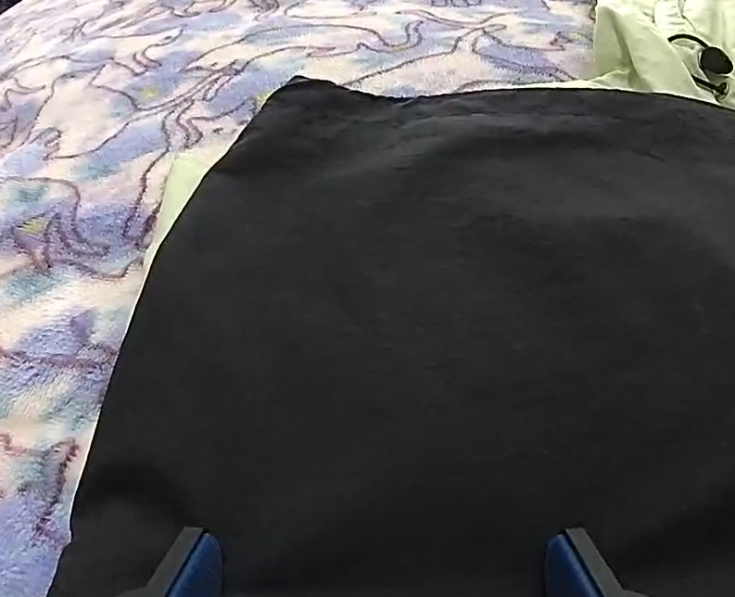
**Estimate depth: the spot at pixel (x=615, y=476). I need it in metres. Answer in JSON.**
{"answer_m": 0.114}

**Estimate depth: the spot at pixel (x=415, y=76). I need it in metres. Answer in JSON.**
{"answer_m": 0.285}

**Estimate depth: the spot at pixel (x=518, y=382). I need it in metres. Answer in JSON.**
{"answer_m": 0.133}

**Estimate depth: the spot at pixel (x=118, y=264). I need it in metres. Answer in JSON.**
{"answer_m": 0.204}

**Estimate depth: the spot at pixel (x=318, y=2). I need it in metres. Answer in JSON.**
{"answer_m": 0.385}

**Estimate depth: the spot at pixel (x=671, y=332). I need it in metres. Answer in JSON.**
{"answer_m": 0.138}

